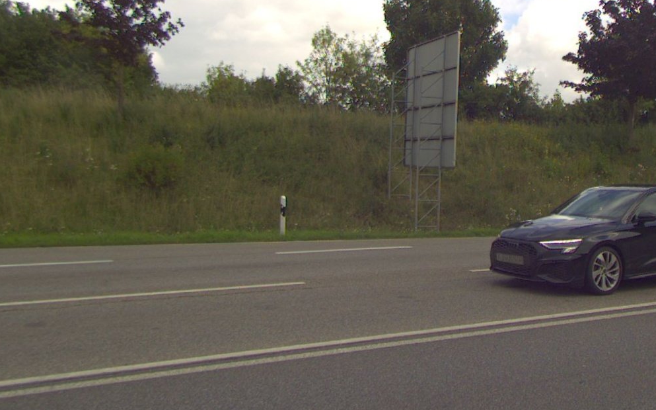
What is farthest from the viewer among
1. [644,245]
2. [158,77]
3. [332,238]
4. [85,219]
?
[158,77]

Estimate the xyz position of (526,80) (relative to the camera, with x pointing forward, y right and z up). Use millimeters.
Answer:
(33549, 10619, 6402)

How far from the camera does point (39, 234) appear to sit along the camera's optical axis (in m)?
15.2

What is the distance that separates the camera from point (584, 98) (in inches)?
1328

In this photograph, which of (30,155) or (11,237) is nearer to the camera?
(11,237)

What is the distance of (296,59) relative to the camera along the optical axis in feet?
97.9

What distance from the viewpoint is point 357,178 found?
21505 millimetres

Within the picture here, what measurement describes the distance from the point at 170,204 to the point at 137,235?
3.77 metres

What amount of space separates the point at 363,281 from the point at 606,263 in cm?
327

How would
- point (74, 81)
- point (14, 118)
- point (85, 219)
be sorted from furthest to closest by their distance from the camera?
point (74, 81)
point (14, 118)
point (85, 219)

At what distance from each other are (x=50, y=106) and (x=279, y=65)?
10.5 metres

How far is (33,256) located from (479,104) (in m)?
23.9

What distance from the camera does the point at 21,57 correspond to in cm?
3046

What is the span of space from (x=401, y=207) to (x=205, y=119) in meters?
7.27

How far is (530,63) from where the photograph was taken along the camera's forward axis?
33.4 metres

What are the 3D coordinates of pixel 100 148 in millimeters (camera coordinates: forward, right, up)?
(20994, -6810, 1685)

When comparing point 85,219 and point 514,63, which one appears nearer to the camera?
point 85,219

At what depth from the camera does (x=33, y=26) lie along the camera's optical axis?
99.6 ft

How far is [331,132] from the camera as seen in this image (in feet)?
78.5

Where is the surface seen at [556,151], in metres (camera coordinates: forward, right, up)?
(25.95, 9.49, 2.11)

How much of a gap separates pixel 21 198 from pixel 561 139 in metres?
19.8

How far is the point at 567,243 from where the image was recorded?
839cm

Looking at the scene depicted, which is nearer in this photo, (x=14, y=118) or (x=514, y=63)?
(x=14, y=118)
